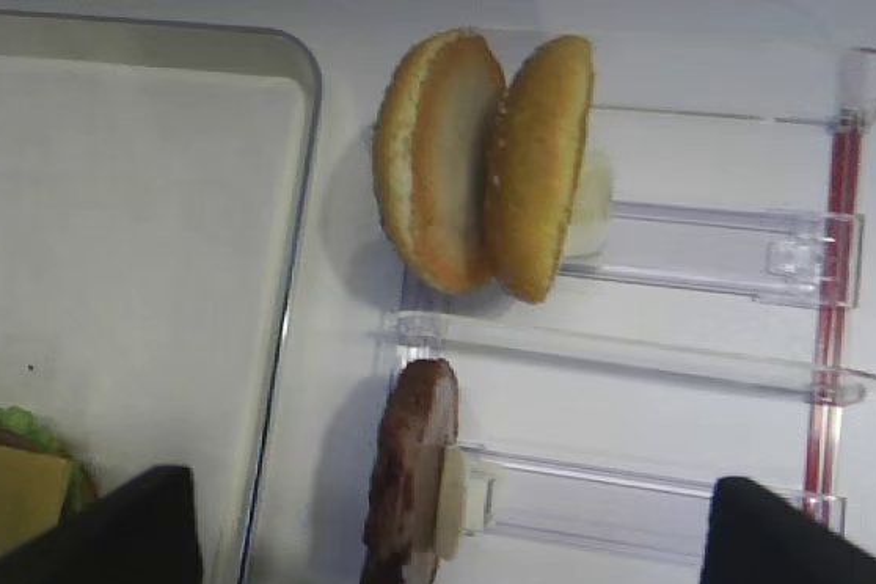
| gripper tip distance to the cheese slice near (10, 490) | 252 mm |
